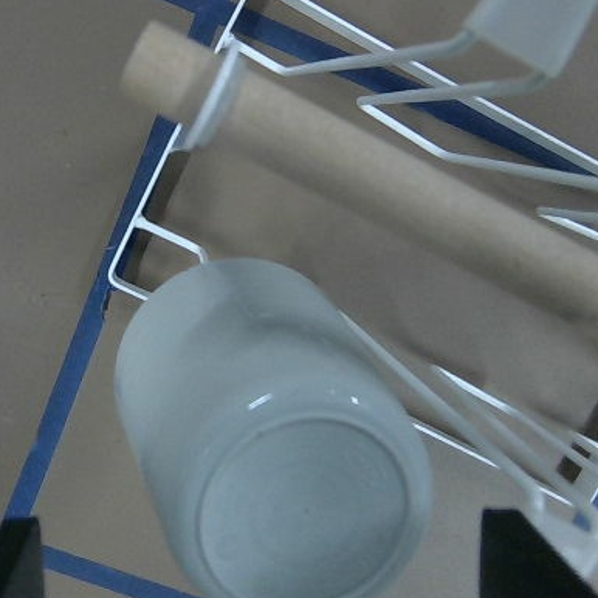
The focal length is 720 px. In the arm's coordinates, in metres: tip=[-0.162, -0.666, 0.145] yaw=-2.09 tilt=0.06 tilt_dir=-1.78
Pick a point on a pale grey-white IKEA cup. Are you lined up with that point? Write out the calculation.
Pale grey-white IKEA cup: at (271, 488)
Spot straight below the gripper: (257, 534)
Offset right in the image ≈ 0.002 m
Offset up in the image ≈ 0.017 m
Image right, in the arm's axes = (cos(yaw), sin(yaw)) = (cos(-2.09), sin(-2.09)) = (-0.496, -0.868)
Image up, in the arm's axes = (-sin(yaw), cos(yaw)) = (0.868, -0.496)
Move = offset right · image right + offset up · image up = 0.002 · (-0.496, -0.868) + 0.017 · (0.868, -0.496) = (0.014, -0.010) m
Goal = tip + move = (-0.162, -0.666) + (0.014, -0.010) = (-0.148, -0.676) m
Length of the move = √(0.014² + (-0.010)²) = 0.017 m
Lined up (within 0.02 m)? 0.017 < 0.02, so yes
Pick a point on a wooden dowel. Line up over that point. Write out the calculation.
Wooden dowel: at (402, 192)
Spot straight below the gripper: (257, 534)
Offset right in the image ≈ 0.021 m
Offset up in the image ≈ 0.074 m
Image right, in the arm's axes = (cos(yaw), sin(yaw)) = (cos(-2.09), sin(-2.09)) = (-0.496, -0.868)
Image up, in the arm's axes = (-sin(yaw), cos(yaw)) = (0.868, -0.496)
Move = offset right · image right + offset up · image up = 0.021 · (-0.496, -0.868) + 0.074 · (0.868, -0.496) = (0.054, -0.055) m
Goal = tip + move = (-0.162, -0.666) + (0.054, -0.055) = (-0.108, -0.721) m
Length of the move = √(0.054² + (-0.055)²) = 0.077 m
Lined up before moving (within 0.02 m)? 0.077 ≥ 0.02, so no
